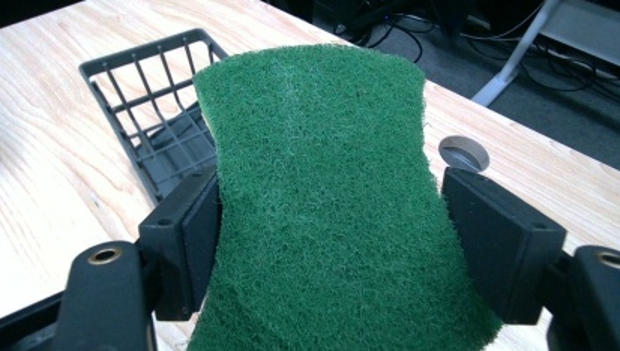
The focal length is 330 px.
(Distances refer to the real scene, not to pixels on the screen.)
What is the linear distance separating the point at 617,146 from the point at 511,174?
1.386 meters

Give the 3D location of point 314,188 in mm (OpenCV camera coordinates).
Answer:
(1, 3, 83)

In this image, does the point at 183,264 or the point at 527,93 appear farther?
the point at 527,93

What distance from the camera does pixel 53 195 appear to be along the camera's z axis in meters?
0.274

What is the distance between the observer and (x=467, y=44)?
1.642 metres

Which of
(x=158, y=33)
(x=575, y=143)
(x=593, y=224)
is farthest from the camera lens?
(x=575, y=143)

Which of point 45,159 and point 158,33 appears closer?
point 45,159

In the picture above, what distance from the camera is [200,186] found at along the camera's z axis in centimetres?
8.2

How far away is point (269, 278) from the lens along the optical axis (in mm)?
76

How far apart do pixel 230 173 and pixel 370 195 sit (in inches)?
1.46

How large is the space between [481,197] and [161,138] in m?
0.254

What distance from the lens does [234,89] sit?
0.307 ft

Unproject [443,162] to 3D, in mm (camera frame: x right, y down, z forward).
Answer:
(130, -12, 318)

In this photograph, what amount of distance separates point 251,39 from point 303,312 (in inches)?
16.73

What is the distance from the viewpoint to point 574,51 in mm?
1615

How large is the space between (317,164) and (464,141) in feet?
1.000

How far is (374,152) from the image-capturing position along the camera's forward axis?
0.087 m

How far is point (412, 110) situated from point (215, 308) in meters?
0.075

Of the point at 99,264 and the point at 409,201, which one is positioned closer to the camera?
the point at 99,264

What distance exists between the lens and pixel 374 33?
5.445ft

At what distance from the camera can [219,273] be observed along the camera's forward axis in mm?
79

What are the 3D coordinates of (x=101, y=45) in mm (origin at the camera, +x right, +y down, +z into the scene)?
(-264, -164, 408)

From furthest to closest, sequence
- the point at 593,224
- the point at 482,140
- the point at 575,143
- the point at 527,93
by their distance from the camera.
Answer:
the point at 527,93 → the point at 575,143 → the point at 482,140 → the point at 593,224
